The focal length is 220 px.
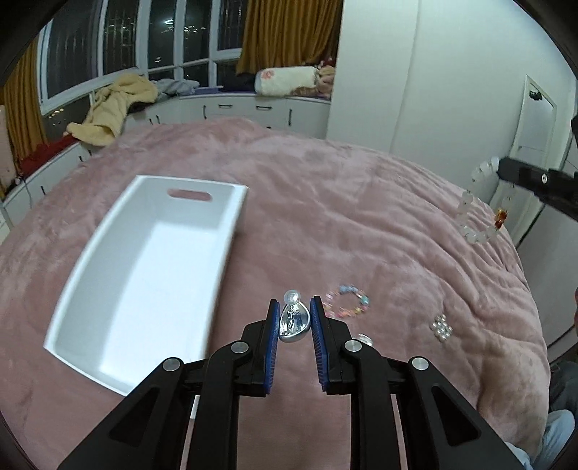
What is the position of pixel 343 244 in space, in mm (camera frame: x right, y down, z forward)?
(89, -8, 375)

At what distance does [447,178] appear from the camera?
3.702 ft

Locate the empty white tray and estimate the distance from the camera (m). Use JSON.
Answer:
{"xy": [144, 267], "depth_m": 0.294}

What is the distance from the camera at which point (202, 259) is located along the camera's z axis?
326 mm

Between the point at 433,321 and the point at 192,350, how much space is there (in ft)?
1.057

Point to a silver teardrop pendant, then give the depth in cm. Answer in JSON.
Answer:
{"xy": [294, 319], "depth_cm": 11.7}

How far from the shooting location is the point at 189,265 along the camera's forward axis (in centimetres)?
31.5

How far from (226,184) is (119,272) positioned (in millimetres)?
206

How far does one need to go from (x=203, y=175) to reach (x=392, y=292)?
46.6cm

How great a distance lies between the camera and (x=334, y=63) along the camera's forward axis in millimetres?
1173

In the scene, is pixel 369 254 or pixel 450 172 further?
pixel 450 172

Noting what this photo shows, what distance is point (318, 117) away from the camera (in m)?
1.372

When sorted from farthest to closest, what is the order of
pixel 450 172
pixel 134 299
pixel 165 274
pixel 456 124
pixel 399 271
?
pixel 450 172
pixel 456 124
pixel 399 271
pixel 165 274
pixel 134 299

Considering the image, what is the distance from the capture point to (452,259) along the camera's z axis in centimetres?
36.1

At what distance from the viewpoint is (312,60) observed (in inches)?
51.66

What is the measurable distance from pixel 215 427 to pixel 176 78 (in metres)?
3.112

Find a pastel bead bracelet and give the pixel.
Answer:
(348, 302)

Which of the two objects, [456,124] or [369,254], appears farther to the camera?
[456,124]

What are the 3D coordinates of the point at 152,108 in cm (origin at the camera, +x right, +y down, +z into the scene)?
(-114.9, -116.0, 128.9)

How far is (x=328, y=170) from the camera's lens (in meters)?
0.555
